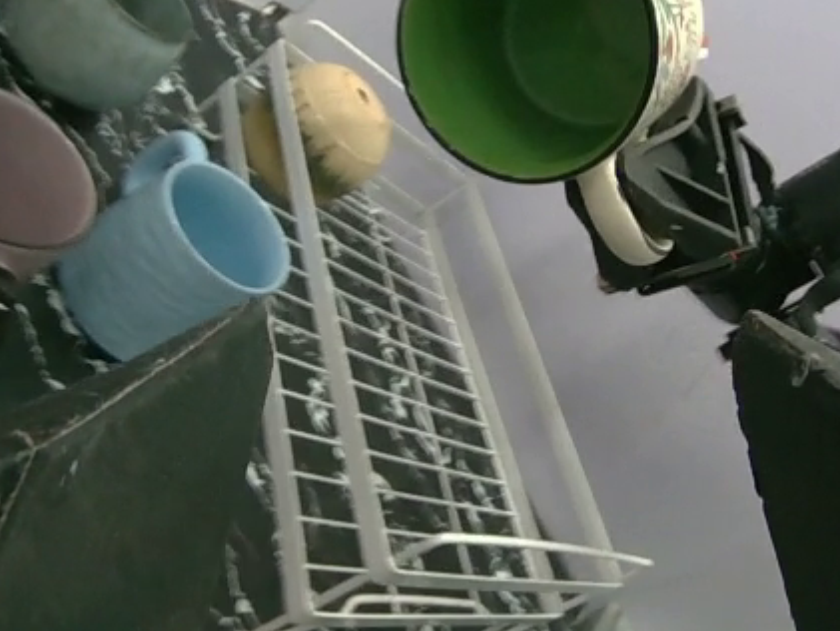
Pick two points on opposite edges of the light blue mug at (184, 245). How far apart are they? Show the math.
Real size ≈ 12.4 cm
Endpoints: (91, 339), (246, 184)
Size in pixels = sqrt((246 - 91)^2 + (339 - 184)^2) = 219 px
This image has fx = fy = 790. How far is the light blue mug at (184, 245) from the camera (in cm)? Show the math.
Distance = focal length * real size / size in pixels = 790 * 12.4 / 219 = 44.7 cm
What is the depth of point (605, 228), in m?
0.33
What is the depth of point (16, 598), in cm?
7.4
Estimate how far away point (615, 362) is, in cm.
78.6
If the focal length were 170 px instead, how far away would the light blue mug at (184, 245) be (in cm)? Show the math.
Distance = focal length * real size / size in pixels = 170 * 12.4 / 219 = 9.6 cm
